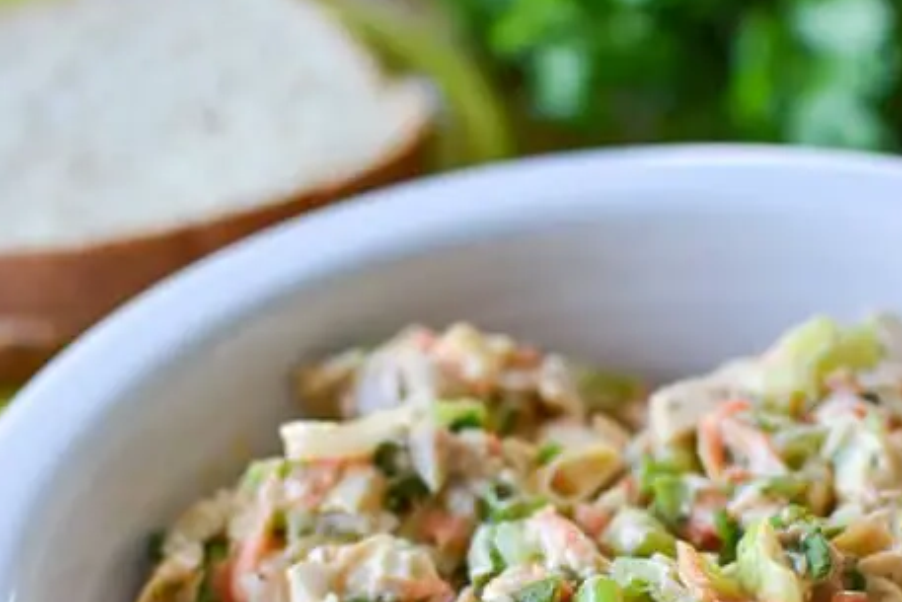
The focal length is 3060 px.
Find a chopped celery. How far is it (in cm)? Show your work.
Pixel: (816, 358)
Endpoints: (762, 381), (875, 334)
Apparent span = sqrt((875 - 762)**2 + (381 - 334)**2) = 122 px
Real span ~ 1.9 cm
Depth = focal length * real span / apparent span = 3060 * 1.9 / 122 = 47.7 cm
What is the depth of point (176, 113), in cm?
62.7
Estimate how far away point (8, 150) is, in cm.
61.2
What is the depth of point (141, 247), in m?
0.563
